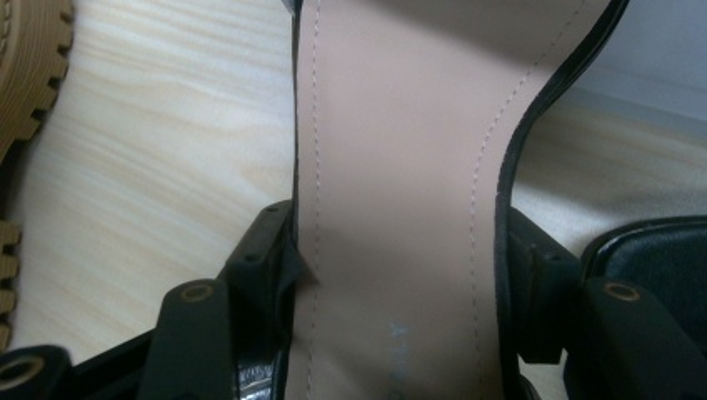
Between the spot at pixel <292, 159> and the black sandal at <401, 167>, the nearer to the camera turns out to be the black sandal at <401, 167>.
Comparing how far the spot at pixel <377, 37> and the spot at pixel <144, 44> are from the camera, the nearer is the spot at pixel <377, 37>.
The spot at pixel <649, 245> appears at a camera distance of 4.6 in.
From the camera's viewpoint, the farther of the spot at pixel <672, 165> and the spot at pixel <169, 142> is the spot at pixel <169, 142>.
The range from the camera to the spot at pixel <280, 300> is 3.1 in.
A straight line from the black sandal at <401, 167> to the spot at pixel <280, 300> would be 1.6 in long.
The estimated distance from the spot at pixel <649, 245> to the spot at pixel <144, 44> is 9.4 in.
